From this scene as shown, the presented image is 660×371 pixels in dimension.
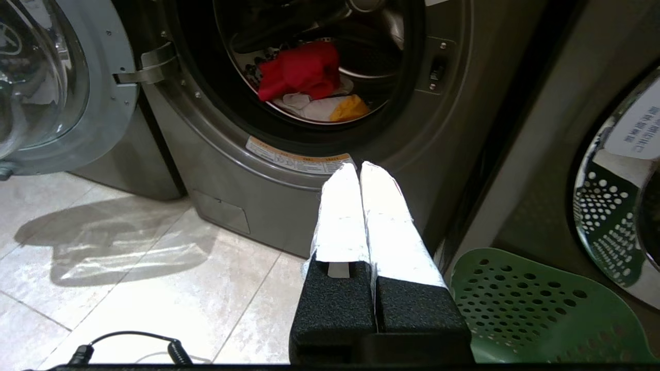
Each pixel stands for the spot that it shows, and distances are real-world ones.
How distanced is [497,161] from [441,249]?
28.4 cm

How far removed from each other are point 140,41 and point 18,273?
28.36 inches

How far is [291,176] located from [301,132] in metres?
0.10

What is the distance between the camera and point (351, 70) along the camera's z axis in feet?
3.43

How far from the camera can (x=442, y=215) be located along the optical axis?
633 mm

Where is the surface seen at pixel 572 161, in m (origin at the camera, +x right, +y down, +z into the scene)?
(0.309, -0.031, 0.429)

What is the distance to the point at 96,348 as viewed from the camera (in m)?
0.73

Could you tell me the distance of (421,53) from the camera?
469 mm

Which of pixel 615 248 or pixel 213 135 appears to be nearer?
pixel 615 248

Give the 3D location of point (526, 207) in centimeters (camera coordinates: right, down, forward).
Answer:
(30.0, 3.4, 51.6)

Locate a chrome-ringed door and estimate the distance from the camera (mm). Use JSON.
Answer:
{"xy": [616, 195], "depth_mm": 423}

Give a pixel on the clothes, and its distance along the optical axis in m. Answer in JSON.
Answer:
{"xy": [303, 72], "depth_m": 0.694}

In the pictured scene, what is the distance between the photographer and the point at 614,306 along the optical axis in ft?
1.72

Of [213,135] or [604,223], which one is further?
[213,135]

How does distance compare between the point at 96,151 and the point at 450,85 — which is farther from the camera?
the point at 96,151

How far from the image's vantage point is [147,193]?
1010mm

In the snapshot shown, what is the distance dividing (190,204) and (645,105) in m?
1.02

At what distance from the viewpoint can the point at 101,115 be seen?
61.0 centimetres

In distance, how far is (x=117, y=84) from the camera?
580mm
